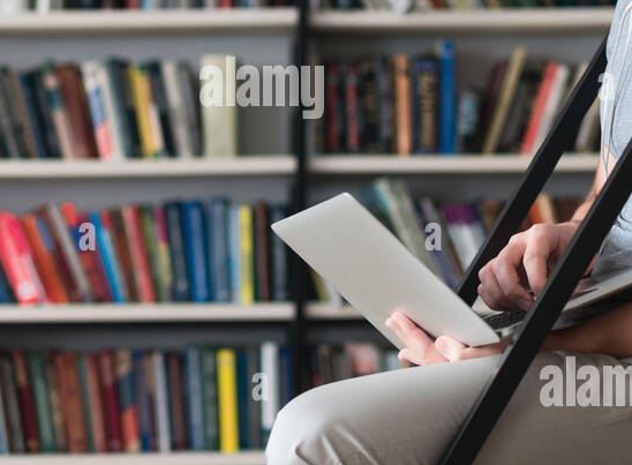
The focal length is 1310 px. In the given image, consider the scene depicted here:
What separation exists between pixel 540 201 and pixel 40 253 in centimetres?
120

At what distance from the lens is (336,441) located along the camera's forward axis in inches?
49.3

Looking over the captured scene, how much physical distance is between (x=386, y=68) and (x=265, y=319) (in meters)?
0.66

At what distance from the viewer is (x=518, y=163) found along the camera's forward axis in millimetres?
3083

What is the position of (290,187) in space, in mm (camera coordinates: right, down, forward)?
(-66, -113, 3281)

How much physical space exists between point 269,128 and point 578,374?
83.2 inches

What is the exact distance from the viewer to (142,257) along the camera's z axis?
10.1ft

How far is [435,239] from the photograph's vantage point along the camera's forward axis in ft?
10.3

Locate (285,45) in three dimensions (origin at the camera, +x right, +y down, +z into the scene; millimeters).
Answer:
(-78, -477, 3314)

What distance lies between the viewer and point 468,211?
3.14m

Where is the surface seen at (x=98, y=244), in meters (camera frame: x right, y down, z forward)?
(-0.51, 0.03, 3.08)

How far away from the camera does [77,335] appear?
328cm

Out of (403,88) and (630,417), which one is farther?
(403,88)

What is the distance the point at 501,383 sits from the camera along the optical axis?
1.24 metres

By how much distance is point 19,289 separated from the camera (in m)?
3.05

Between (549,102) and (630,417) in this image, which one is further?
(549,102)

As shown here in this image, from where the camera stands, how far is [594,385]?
4.17 feet

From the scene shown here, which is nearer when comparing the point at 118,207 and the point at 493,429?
the point at 493,429

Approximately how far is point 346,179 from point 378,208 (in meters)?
0.14

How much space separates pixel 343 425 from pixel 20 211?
86.5 inches

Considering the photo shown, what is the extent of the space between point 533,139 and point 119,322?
42.9 inches
